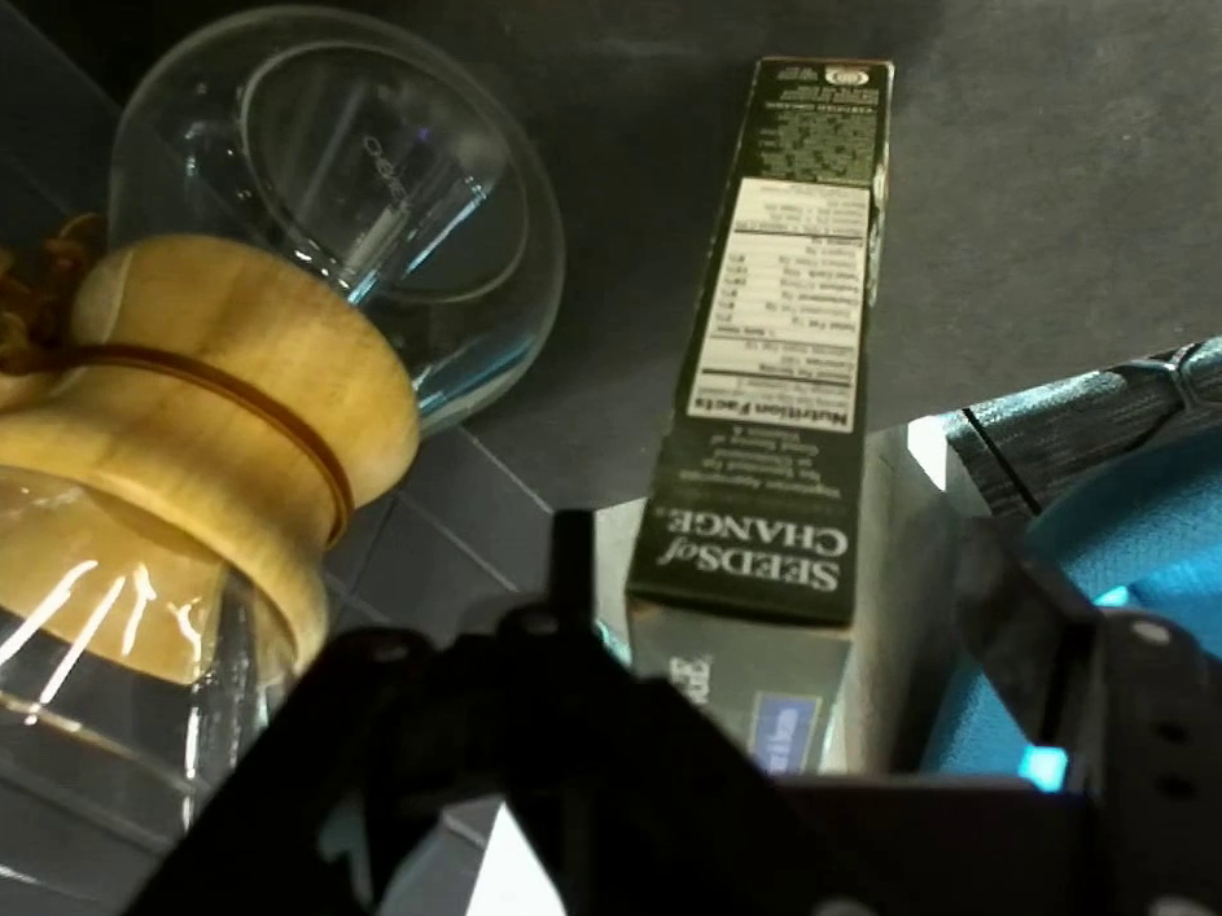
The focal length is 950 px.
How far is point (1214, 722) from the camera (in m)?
0.10
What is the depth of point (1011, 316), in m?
0.30
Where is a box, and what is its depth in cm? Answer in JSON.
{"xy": [744, 552], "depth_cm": 14.6}
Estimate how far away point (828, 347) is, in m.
0.18
